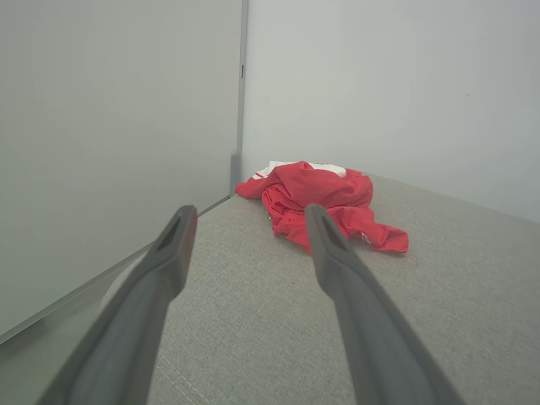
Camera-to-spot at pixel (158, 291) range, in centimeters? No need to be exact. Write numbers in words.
Seven centimetres

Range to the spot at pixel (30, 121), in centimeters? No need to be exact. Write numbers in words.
Forty-four centimetres

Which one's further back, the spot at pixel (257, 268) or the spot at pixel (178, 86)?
The spot at pixel (178, 86)

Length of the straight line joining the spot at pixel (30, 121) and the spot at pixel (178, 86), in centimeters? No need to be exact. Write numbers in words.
Thirty-three centimetres

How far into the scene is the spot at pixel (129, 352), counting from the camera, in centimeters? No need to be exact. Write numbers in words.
Six centimetres

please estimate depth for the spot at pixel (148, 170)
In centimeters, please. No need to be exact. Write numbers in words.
Sixty-eight centimetres

